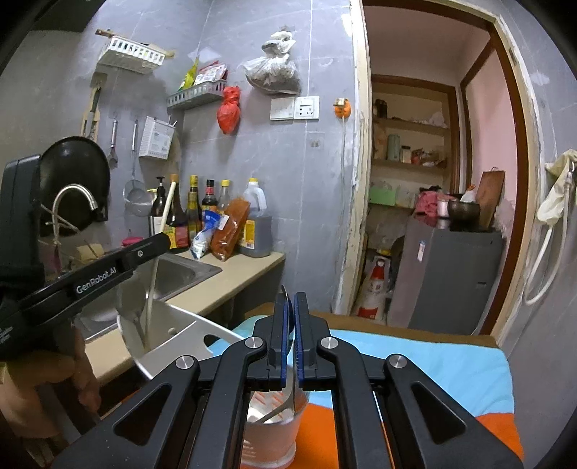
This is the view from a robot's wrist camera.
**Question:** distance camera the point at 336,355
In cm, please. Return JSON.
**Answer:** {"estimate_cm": 6.8}

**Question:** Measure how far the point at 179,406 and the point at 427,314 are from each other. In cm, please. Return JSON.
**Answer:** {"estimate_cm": 123.4}

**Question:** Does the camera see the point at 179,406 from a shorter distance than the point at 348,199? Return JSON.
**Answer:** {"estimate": true}

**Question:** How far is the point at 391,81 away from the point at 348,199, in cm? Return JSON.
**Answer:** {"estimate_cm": 163.9}

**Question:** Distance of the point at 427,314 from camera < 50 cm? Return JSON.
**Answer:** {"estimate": false}

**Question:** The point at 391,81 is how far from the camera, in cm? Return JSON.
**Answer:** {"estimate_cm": 140.6}

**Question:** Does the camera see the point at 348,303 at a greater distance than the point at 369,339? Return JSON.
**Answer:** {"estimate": true}

